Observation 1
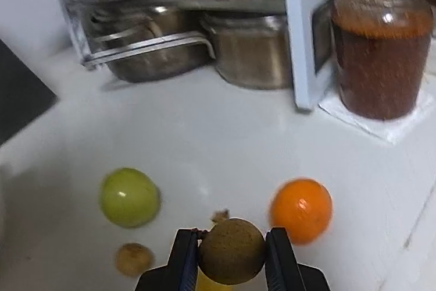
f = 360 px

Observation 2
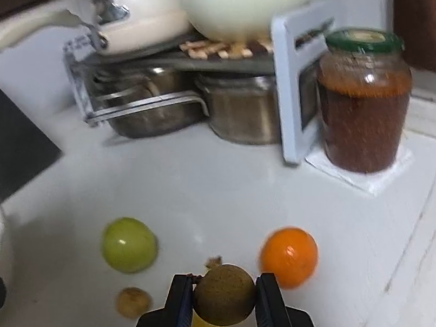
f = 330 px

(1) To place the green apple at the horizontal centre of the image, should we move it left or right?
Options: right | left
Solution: right
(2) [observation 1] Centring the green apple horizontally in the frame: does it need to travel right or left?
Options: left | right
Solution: right
